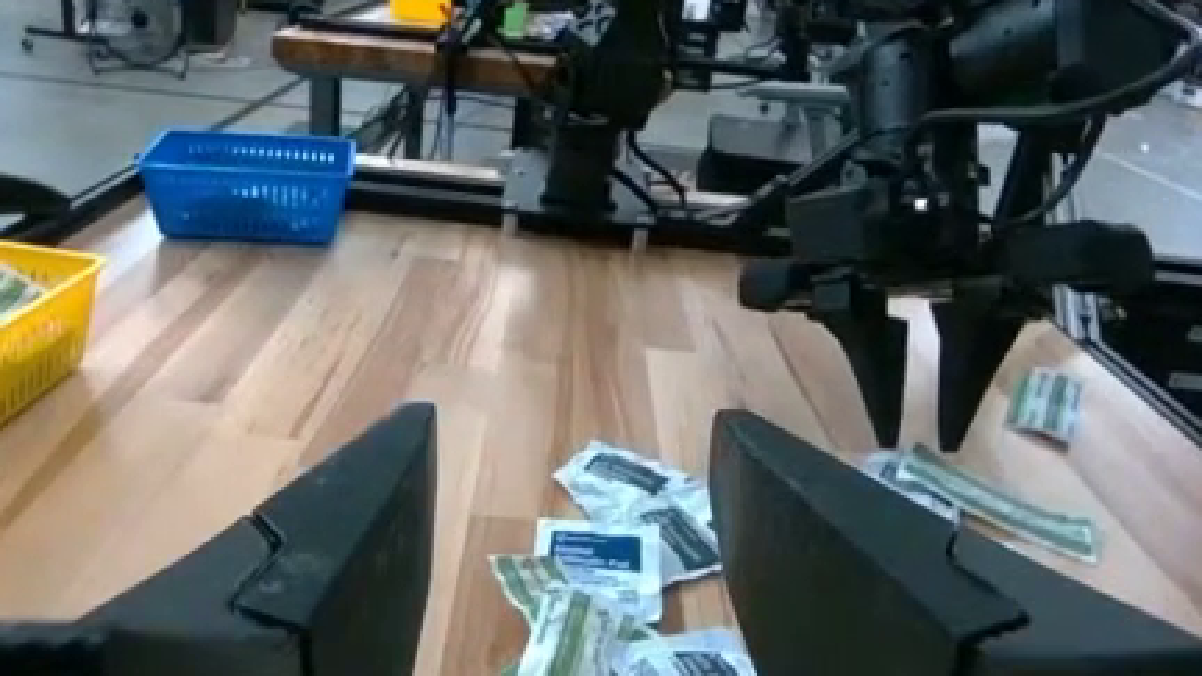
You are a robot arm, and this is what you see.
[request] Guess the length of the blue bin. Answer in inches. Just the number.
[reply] 5.6
